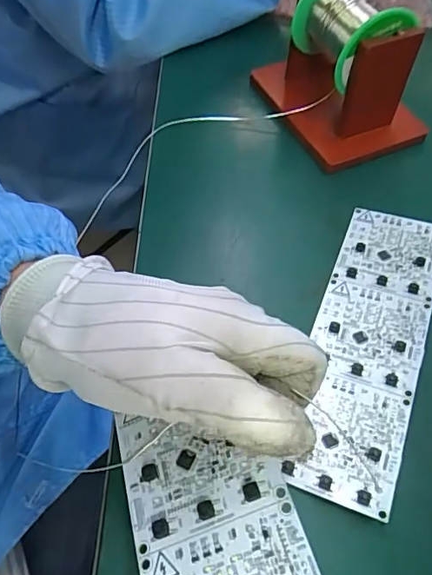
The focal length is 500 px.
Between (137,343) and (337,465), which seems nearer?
(137,343)

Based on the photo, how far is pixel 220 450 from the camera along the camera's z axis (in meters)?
0.21

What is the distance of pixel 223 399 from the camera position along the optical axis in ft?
0.56

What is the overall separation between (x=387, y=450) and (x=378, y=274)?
12.1cm

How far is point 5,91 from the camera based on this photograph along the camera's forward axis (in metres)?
0.70

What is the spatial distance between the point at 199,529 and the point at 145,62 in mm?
445

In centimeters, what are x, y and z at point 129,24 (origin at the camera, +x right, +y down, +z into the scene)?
(-8.1, -24.7, 46.2)

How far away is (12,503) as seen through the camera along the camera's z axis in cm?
33.2

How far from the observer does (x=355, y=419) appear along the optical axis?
0.931ft

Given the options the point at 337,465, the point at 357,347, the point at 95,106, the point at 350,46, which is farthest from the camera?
the point at 95,106

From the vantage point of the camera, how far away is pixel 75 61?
656mm

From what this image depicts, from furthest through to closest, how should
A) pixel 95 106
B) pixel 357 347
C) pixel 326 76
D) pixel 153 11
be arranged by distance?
pixel 95 106 > pixel 153 11 > pixel 326 76 > pixel 357 347

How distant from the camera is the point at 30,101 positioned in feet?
2.31

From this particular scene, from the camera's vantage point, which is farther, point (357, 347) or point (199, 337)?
point (357, 347)

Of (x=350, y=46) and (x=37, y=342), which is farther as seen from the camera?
(x=350, y=46)

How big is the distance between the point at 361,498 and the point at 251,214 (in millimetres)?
243

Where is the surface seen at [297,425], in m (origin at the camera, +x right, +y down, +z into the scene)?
(0.030, 0.050, 0.181)

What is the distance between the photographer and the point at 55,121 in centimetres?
71.8

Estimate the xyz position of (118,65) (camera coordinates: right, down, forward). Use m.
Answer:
(-0.099, -0.226, 0.499)

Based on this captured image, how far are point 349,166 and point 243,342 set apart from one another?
0.26m

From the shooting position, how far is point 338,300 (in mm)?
333

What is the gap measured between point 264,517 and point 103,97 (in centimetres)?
62.5

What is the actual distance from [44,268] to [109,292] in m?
0.04
